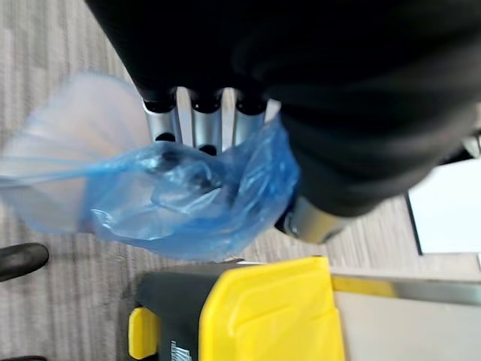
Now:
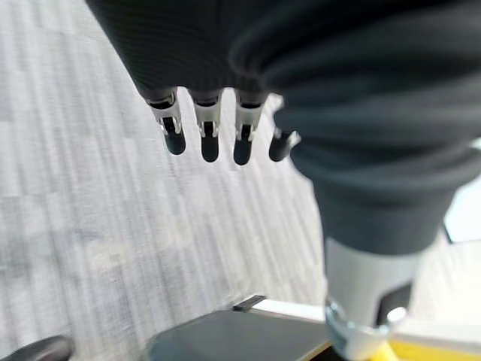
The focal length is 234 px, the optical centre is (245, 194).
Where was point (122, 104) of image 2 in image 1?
hidden
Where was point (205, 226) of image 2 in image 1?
hidden
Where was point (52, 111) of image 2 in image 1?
[89, 58]
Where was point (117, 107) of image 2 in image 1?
hidden
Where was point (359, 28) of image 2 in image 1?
on the gripper
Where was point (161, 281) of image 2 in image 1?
hidden
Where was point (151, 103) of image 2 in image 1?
on the gripper
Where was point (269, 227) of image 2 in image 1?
hidden
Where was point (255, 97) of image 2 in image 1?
on the gripper
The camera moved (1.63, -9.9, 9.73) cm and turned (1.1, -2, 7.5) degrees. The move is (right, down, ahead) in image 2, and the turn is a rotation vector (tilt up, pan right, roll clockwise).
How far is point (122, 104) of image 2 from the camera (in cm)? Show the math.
Same point in image 1: hidden, so can't triangulate
Depth by eye ≈ 65.0 cm
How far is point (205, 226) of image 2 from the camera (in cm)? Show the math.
Same point in image 1: hidden, so can't triangulate
Depth by eye ≈ 70.3 cm
